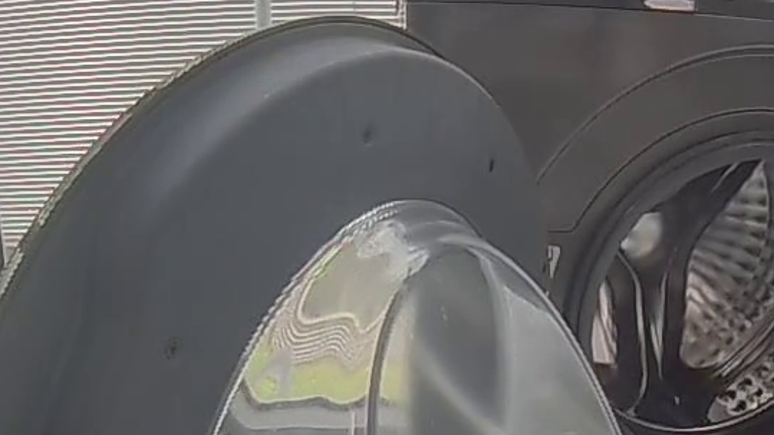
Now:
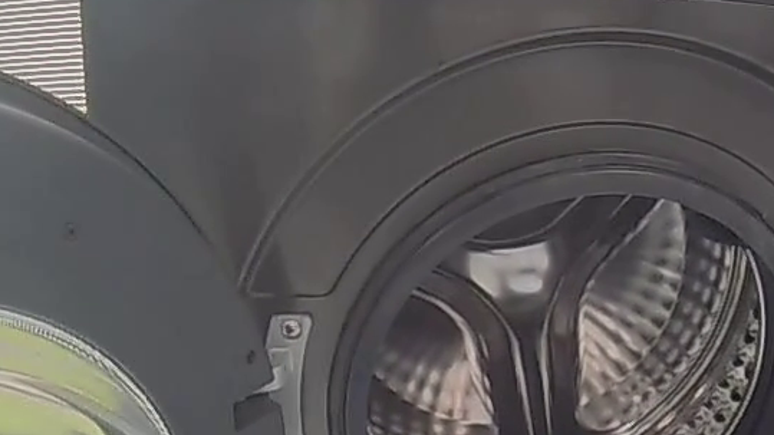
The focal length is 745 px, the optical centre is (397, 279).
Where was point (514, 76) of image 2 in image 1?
[708, 77]
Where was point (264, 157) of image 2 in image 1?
[538, 129]
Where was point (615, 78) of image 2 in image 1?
[772, 80]
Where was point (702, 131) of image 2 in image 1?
out of view
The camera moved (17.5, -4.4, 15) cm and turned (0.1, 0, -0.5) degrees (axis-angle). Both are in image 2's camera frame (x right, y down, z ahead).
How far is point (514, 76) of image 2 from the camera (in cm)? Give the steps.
Same point in image 1: (708, 77)
Lens distortion: too large to triangulate
Depth ≈ 37.8 cm
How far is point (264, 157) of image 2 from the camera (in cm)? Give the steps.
Same point in image 1: (538, 129)
Lens distortion: small
With the camera's turn undone = (538, 129) rotated by (-0.1, 0, 0.5) degrees = (539, 132)
Parallax in x = 539 − 264 = 275 px
Pixels from centre = 539 − 397 = 142 px
Depth = (focal length × move right − pixels from centre × move ahead) / parallax = (745 × 17.5 − 142 × 15) / 275 = (13037.5 − 2130) / 275 = 10907.5 / 275 = 39.7 cm
